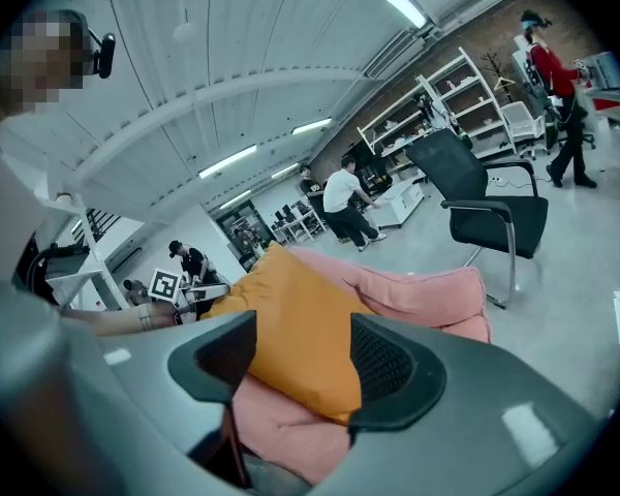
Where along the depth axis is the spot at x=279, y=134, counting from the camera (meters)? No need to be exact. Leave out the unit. 3.36
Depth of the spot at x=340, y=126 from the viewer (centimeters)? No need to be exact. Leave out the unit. 404
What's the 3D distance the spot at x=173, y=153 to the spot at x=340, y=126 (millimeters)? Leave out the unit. 4534
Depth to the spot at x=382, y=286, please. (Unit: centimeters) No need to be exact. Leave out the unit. 52
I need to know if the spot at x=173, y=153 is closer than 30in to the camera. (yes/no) No
